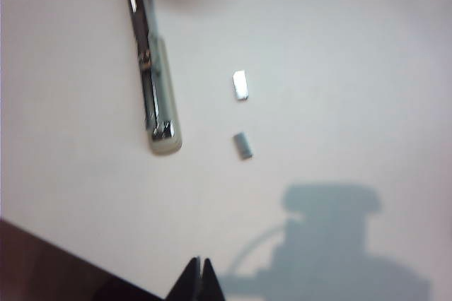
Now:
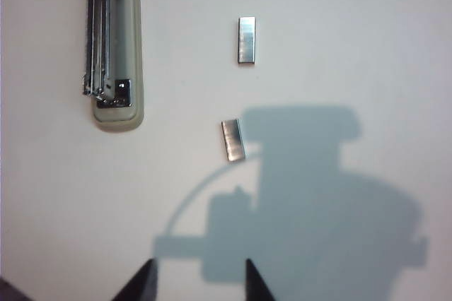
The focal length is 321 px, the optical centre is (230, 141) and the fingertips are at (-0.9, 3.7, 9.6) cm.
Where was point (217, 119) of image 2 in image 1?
[229, 134]
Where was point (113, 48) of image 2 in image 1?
[159, 104]
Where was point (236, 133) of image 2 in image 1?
[243, 140]
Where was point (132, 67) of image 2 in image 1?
[171, 113]
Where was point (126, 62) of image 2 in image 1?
[167, 111]
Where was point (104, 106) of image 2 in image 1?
[156, 139]
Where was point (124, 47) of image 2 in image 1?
[165, 103]
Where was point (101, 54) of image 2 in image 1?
[153, 107]
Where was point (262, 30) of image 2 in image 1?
[250, 77]
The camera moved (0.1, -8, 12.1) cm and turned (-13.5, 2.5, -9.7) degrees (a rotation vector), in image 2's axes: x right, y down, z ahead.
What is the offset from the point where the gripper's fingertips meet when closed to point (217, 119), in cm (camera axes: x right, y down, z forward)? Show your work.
Same point in image 1: (229, 134)
Lens distortion: small
Without the rotation = (229, 134) rotated by (13.5, -2.5, 9.7) degrees = (223, 56)
Parallax in y = 56 - 119 = -63 px
Pixels from centre = 56 - 141 = -85 px
Depth = (focal length · move down - pixels from centre · move ahead) / parallax = (321 · (-8) - (-85) · 12.1) / (-63) = (-2568 - (-1028.5)) / (-63) = -1539.5 / (-63) = 24.4 cm
Right of the camera = (x - centre x) · depth / focal length = (217 - 230) · 24.4 / 321 = -1.0 cm
Down from the camera = (y - centre y) · depth / focal length = (119 - 141) · 24.4 / 321 = -1.7 cm
From the fingertips = (right, down, depth) - fingertips = (-1.0, -1.7, 24.4) - (-0.9, 3.7, 9.6) = (-0.1, -5.4, 14.8) cm
Between the fingers? no
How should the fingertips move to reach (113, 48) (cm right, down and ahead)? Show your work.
Same point in image 1: (159, 104)
Lens distortion: small
Without the rotation = (159, 104) rotated by (13.5, -2.5, 9.7) degrees = (154, 9)
Parallax in x = 154 - 113 = 41 px
Pixels from centre = 154 - 230 = -76 px
Depth = (focal length · move right - pixels from centre · move ahead) / parallax = (321 · 0.1 - (-76) · 12.1) / 41 = (32.1 - (-919.6)) / 41 = 951.7 / 41 = 23.2 cm
Right of the camera = (x - centre x) · depth / focal length = (113 - 230) · 23.2 / 321 = -8.5 cm
Down from the camera = (y - centre y) · depth / focal length = (48 - 141) · 23.2 / 321 = -6.7 cm
From the fingertips = (right, down, depth) - fingertips = (-8.5, -6.7, 23.2) - (-0.9, 3.7, 9.6) = (-7.6, -10.4, 13.6) cm
Between the fingers? no
